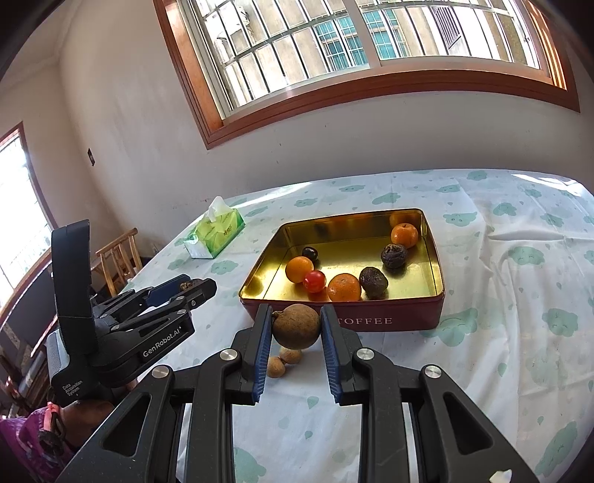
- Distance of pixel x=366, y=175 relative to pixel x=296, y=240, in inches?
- The distance is about 13.2 inches.
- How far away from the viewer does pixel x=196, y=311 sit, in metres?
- The camera is 0.351 metres from pixel x=196, y=311.
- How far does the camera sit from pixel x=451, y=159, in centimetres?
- About 53.4 centimetres from the camera.
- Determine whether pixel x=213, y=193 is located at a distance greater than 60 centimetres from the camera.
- Yes
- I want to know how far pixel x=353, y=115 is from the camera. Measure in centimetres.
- 60.1 centimetres.
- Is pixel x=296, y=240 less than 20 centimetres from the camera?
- No
